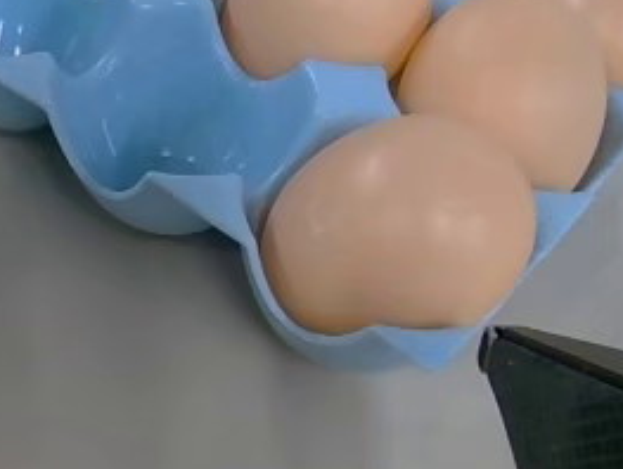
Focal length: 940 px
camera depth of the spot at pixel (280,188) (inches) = 7.4
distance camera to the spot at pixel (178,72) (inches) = 8.1
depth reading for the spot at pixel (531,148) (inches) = 7.8
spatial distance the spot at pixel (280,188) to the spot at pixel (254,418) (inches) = 1.8
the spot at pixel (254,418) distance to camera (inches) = 6.9
